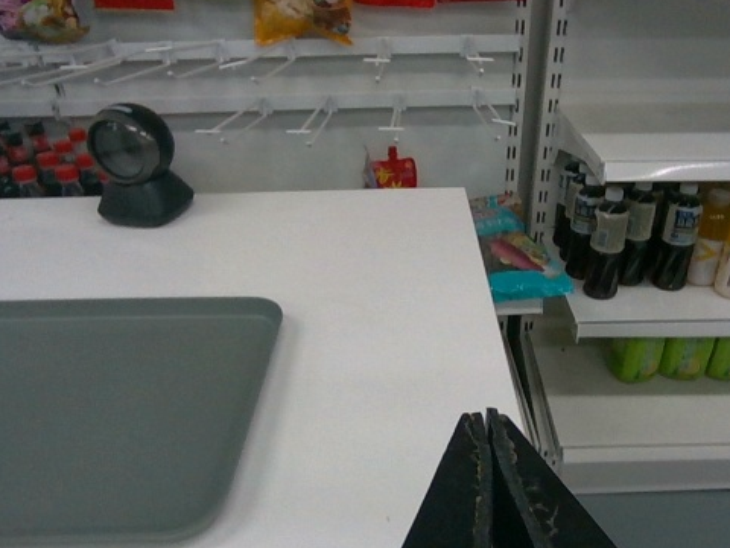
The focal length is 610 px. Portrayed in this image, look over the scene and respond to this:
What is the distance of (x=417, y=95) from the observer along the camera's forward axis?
118.4 centimetres

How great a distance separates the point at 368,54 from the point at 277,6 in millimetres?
177

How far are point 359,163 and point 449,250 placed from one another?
0.645 m

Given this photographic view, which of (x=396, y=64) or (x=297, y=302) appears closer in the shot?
(x=297, y=302)

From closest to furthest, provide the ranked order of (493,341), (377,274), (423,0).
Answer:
(493,341), (377,274), (423,0)

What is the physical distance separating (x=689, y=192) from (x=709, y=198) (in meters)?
0.053

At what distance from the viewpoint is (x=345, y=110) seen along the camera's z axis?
121.3cm

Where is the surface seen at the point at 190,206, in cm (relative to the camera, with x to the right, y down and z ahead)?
(-21.7, -8.5, 79.2)

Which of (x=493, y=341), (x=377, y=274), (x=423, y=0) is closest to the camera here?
(x=493, y=341)

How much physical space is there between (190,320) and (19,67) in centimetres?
89.2

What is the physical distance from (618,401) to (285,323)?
2.990 ft

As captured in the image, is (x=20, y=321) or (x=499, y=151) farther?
(x=499, y=151)

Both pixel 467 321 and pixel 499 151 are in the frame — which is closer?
pixel 467 321

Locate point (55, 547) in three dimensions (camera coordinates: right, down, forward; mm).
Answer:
(-180, 160, 366)

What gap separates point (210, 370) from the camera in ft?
1.624

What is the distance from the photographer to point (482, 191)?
1284mm

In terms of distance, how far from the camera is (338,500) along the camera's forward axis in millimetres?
382

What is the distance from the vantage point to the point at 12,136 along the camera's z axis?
1.180m

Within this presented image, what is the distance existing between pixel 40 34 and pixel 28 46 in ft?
0.202

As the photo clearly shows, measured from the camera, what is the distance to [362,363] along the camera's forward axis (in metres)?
0.497

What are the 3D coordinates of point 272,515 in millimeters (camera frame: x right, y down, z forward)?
(-56, 148, 375)

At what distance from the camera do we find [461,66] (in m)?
1.158

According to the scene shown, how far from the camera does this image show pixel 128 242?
71.4 cm
